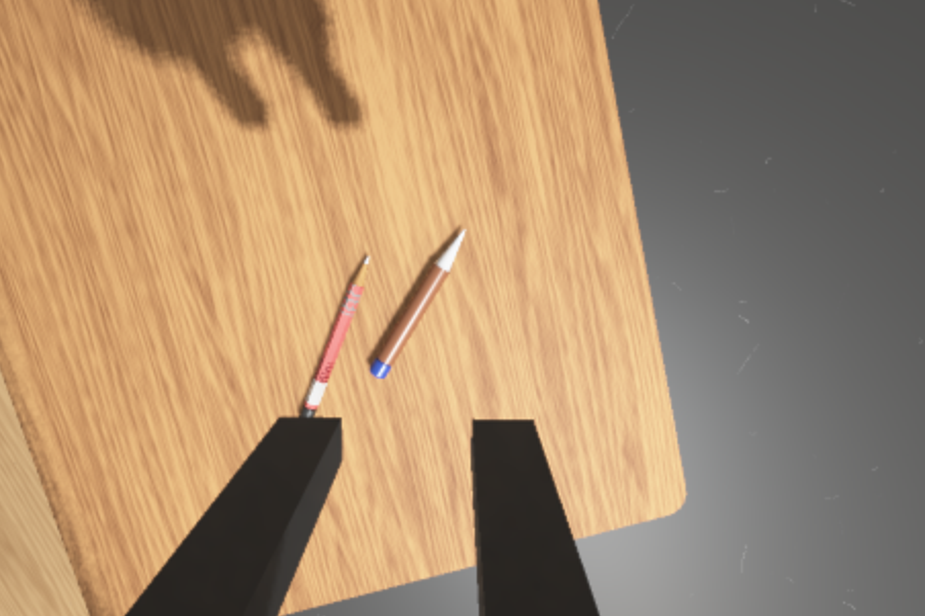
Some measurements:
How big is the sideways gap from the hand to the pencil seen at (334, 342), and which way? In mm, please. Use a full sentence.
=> The off-center distance of the pencil seen at (334, 342) from the gripper centerline is 53 mm left.
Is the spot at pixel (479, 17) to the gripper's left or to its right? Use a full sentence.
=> Measured against the claw, the spot at pixel (479, 17) lies right.
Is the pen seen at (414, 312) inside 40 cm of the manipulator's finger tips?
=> Yes
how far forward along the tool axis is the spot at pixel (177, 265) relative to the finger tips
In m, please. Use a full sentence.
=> To be level with the spot at pixel (177, 265), the gripper must still advance 0.166 m.
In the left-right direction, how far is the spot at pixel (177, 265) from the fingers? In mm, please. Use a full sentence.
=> The off-center distance of the spot at pixel (177, 265) from the gripper centerline is 134 mm left.
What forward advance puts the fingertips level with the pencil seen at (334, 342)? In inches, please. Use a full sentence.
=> The approach-axis offset between the TCP and the pencil seen at (334, 342) is 6.4 in.
